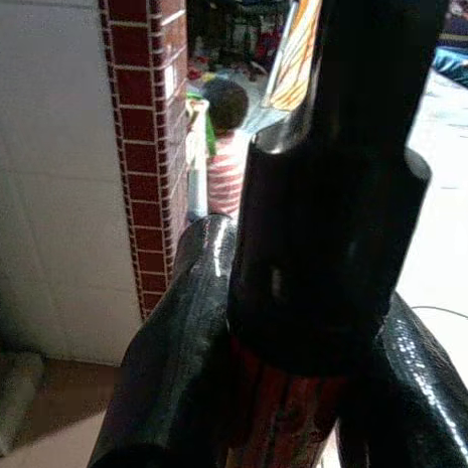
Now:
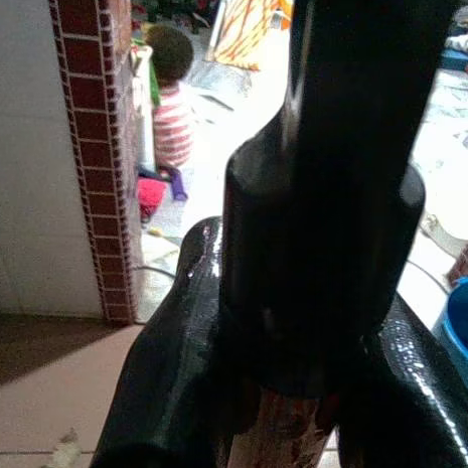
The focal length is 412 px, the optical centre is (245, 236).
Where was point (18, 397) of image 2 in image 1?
[61, 449]
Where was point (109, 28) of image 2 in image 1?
[162, 96]
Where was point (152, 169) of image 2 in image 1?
[204, 216]
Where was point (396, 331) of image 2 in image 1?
on the gripper
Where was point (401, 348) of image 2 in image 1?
on the gripper
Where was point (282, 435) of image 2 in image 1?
on the gripper
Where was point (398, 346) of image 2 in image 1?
on the gripper
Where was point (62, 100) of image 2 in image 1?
[117, 162]
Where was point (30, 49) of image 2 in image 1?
[89, 117]
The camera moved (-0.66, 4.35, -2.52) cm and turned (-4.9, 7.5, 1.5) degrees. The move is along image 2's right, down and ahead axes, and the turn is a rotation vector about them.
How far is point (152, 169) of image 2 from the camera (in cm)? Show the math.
Same point in image 1: (204, 216)
Lens distortion: small
Corrected for the turn = (204, 216) rotated by (4.9, -7.5, -1.5) degrees = (147, 181)
Shift in y = 181 − 169 = 12 px
Pixels from centre = 181 − 236 = -55 px
Depth = (focal length × move down − pixels from centre × move ahead) / shift = (412 × 4.35 − (-55) × (-2.52)) / 12 = (1792.2 − 138.6) / 12 = 1653.6 / 12 = 137.8 cm
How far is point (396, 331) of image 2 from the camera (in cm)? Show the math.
Same point in image 1: it moves with the camera, so can't triangulate
Estimated depth ≈ 6.5 cm
